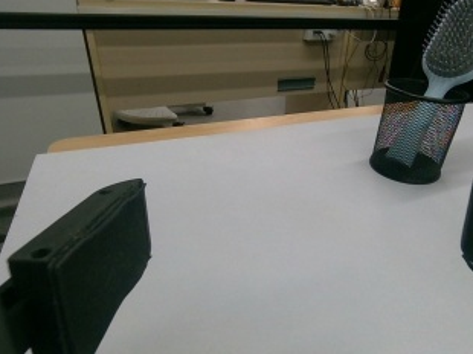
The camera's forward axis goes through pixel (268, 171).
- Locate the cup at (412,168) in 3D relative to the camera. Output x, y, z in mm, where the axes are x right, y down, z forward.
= (159, -3, 365)
